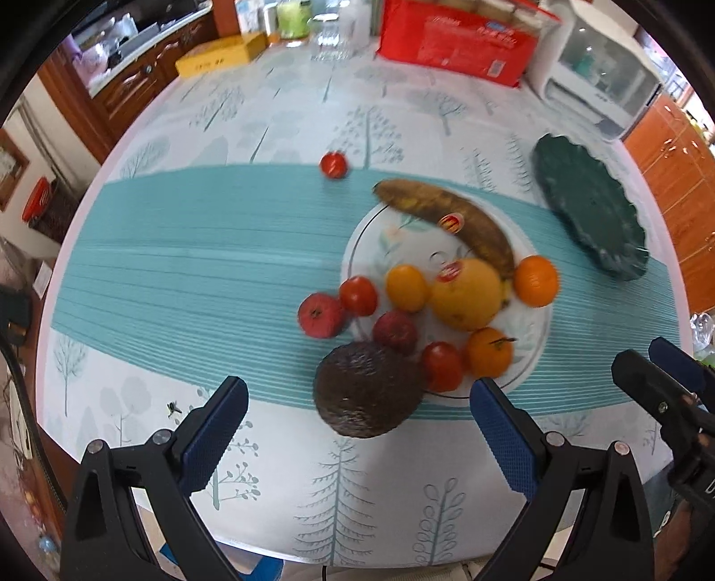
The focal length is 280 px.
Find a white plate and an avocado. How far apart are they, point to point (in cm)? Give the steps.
White plate: pixel (388, 238), depth ≈ 23.4 cm
Avocado: pixel (366, 388), depth ≈ 14.6 cm
Offset in the image plane ≈ 10.5 cm
Depth offset = 23.4 − 14.6 = 8.8 cm
Distance = √(offset in the image plane² + depth offset²) = √(10.5² + 8.8²) = 13.7 cm
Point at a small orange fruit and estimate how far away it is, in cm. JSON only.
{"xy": [490, 350], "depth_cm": 17.6}
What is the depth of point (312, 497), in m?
0.169
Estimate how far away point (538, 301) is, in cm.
19.9
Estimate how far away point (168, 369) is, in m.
0.193
